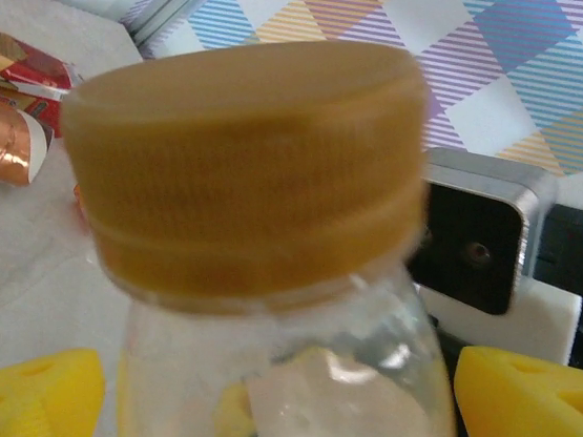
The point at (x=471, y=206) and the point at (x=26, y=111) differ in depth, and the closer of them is the point at (x=471, y=206).
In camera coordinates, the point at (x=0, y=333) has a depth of 27.8 cm.
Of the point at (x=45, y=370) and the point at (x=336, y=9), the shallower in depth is the point at (x=45, y=370).
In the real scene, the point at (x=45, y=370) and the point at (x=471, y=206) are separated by 10.9 cm, point to point.
